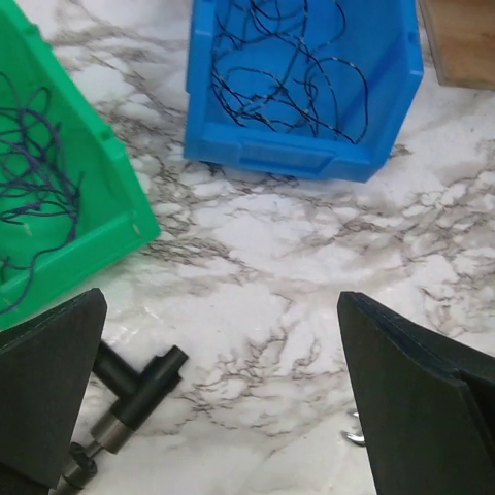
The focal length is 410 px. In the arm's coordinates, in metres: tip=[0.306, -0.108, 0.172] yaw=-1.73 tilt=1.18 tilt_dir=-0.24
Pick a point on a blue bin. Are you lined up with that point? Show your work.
Blue bin: at (378, 40)
Where the gripper would land if lowered vertically: (192, 340)
Error right in the image ≈ 0.131 m
Error up in the image ≈ 0.221 m
Image right, in the arm's axes = (cos(yaw), sin(yaw)) = (cos(-1.73), sin(-1.73)) = (-0.159, -0.987)
Image up, in the arm's axes = (-sin(yaw), cos(yaw)) = (0.987, -0.159)
Move = error right × image right + error up × image up = 0.131 × (-0.159, -0.987) + 0.221 × (0.987, -0.159) = (0.197, -0.164) m
Target = tip + move = (0.306, -0.108) + (0.197, -0.164) = (0.503, -0.272) m
Length of the move = √(0.197² + (-0.164)²) = 0.256 m
Lined up (within 0.02 m)? 0.256 ≥ 0.02, so no
